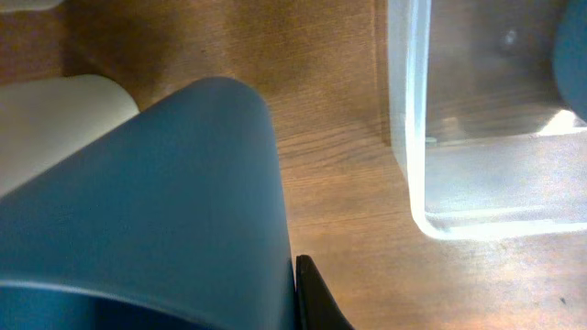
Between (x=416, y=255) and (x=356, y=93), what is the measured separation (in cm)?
18.3

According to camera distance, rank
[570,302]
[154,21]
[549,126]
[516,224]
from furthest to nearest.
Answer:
[570,302], [549,126], [154,21], [516,224]

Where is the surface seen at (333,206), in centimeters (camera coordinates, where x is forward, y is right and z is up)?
(28.7, 3.7, -3.9)

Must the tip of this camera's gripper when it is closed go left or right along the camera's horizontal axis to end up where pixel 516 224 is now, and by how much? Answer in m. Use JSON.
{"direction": "right", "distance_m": 0.131}

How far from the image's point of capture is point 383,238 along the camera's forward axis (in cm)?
30.1

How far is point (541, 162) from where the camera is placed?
0.845 ft

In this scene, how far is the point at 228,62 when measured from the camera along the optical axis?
23.2 cm

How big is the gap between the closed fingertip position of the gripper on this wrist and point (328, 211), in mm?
197

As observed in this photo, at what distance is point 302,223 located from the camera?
297 millimetres

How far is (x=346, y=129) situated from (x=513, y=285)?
26.2cm

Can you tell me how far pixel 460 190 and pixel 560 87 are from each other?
0.107 metres

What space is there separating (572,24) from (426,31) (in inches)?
5.79

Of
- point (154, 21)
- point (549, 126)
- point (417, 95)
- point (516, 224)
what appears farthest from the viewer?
point (549, 126)

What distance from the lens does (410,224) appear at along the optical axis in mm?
293

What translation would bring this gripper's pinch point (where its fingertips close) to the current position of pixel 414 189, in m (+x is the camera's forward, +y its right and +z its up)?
(0.071, 0.068, 0.020)

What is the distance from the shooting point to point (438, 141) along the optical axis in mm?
253

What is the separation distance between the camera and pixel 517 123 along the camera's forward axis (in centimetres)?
24.3

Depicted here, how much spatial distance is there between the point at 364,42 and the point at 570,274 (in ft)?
1.075

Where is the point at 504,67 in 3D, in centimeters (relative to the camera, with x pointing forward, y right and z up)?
(22.5, 16.0, 7.5)

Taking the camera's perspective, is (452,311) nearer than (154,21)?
No

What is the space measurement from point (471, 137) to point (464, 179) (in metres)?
0.041

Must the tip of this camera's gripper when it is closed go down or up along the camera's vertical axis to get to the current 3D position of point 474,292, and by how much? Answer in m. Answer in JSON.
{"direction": "down", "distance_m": 0.108}

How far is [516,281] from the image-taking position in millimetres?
319

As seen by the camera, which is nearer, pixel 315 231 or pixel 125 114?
pixel 125 114

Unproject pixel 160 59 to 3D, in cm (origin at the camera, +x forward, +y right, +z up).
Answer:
(23.4, -10.6, 8.4)

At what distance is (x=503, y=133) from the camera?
0.247 metres

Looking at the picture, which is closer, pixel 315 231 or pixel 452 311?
pixel 315 231
